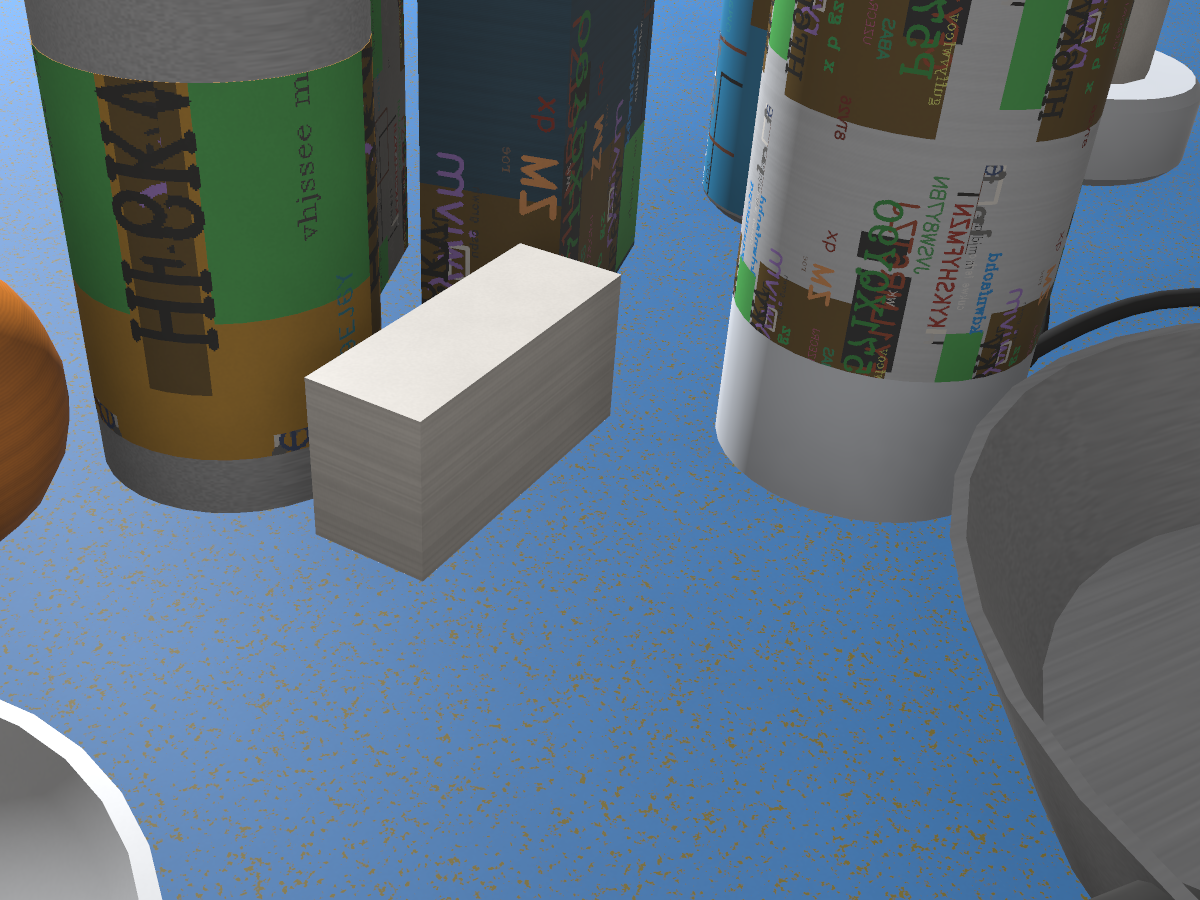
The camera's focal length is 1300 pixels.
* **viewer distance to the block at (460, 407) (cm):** 27.8
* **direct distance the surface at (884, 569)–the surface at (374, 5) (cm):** 20.3
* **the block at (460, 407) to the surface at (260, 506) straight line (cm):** 6.1
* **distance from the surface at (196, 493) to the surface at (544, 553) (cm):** 8.2
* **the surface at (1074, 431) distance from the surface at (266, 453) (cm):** 18.5
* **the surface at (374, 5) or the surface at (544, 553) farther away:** surface at (374, 5)
